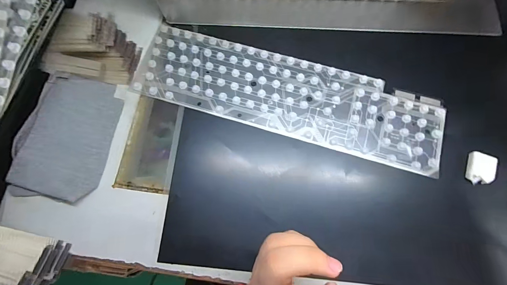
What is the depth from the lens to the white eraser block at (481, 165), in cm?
30.8
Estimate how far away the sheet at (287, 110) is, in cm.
35.1
